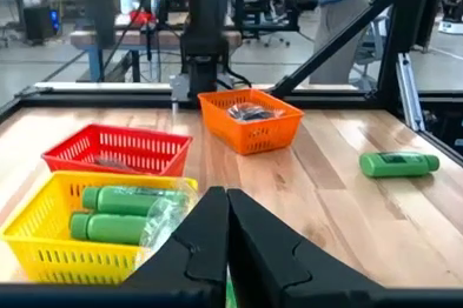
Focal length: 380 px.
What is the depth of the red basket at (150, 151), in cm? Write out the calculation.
Physical size ≈ 18.9 cm
Edge pixels: (55, 147), (186, 152)
Size in pixels = √((186 - 55)² + (152 - 147)²) = 131 px
Depth = focal length · physical size / size in pixels = 380 · 18.9 / 131 = 54.8 cm
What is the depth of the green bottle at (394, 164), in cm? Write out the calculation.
Physical size ≈ 11.7 cm
Edge pixels: (359, 164), (438, 164)
Size in pixels = 438 - 359 = 79 px
Depth = focal length · physical size / size in pixels = 380 · 11.7 / 79 = 56.3 cm
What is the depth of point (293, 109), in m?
0.682
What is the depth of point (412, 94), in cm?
79.2
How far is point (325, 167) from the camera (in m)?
0.621
